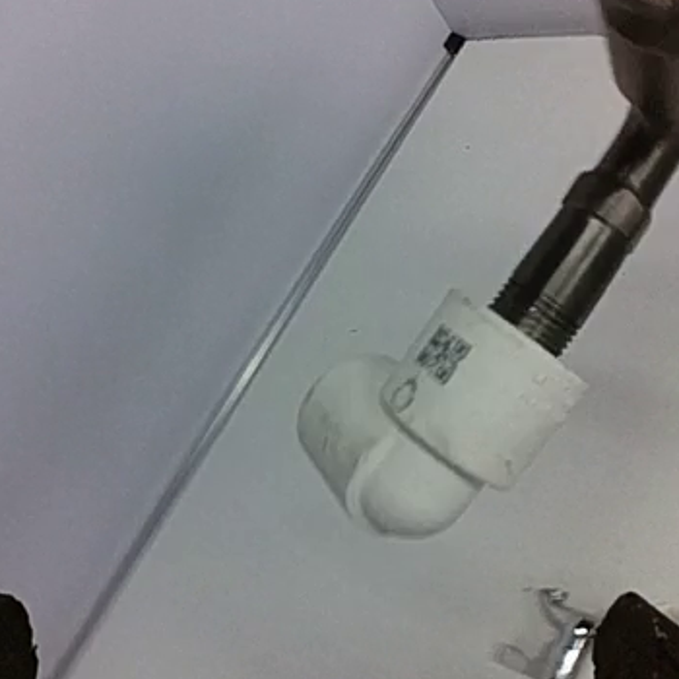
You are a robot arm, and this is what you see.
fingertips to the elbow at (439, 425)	2.2 cm to the right / 1.4 cm up / 3.7 cm forward
